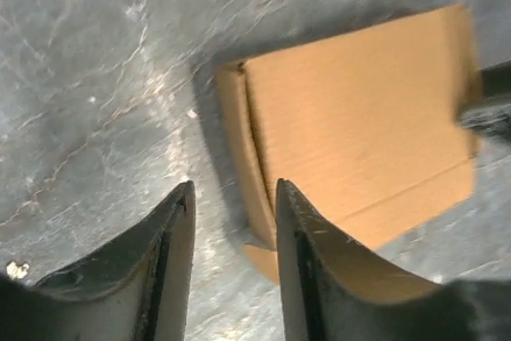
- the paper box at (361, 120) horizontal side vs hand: Right
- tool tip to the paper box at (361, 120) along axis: 5.6 cm
